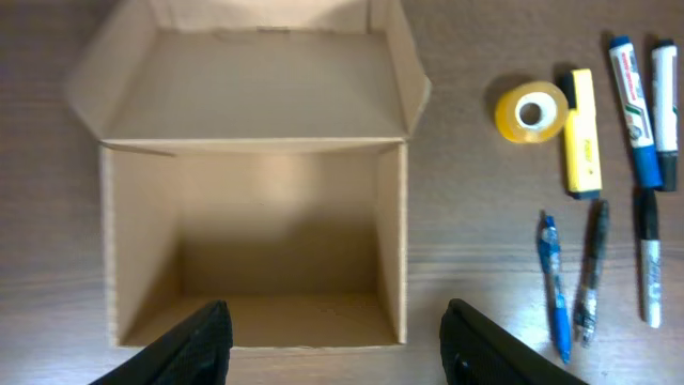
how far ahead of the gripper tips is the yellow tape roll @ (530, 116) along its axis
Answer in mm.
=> 252 mm
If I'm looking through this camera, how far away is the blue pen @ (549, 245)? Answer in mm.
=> 325 mm
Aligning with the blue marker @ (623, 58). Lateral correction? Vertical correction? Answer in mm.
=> right: 252 mm, up: 46 mm
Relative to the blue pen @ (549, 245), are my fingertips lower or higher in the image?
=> lower
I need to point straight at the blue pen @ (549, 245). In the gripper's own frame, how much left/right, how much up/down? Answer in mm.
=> right: 195 mm, down: 115 mm
